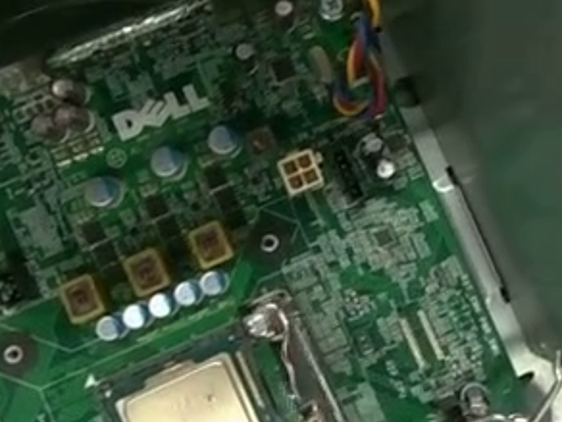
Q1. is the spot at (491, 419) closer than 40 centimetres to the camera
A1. yes

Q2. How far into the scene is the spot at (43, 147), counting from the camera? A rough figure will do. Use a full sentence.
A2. The distance between the lens and the spot at (43, 147) is 22 centimetres.

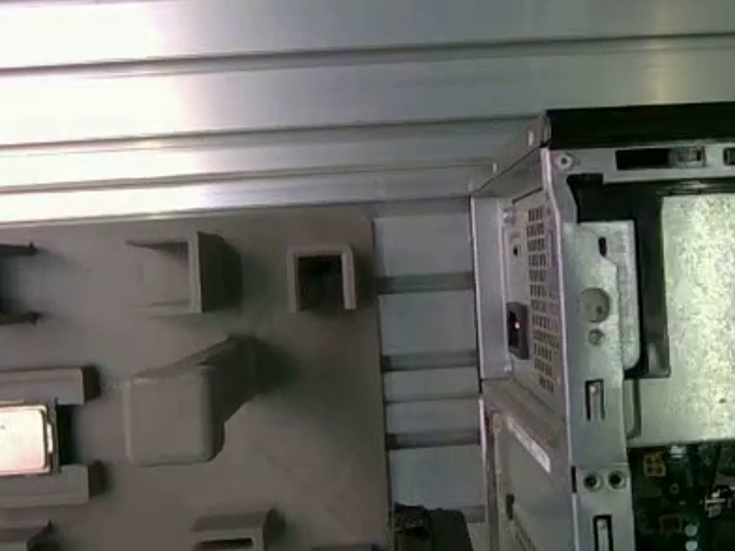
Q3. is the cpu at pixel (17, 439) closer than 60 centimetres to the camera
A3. yes

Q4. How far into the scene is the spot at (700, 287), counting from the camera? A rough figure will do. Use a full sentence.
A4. The distance between the lens and the spot at (700, 287) is 22 centimetres.

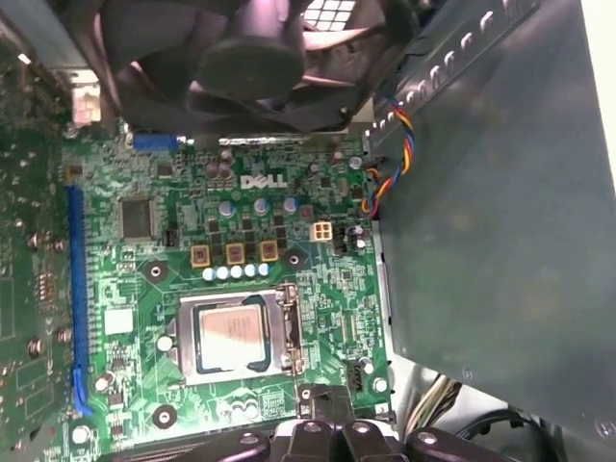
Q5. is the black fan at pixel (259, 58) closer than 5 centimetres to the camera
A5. no

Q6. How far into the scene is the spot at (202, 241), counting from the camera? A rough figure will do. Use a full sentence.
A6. The distance between the lens and the spot at (202, 241) is 21 centimetres.

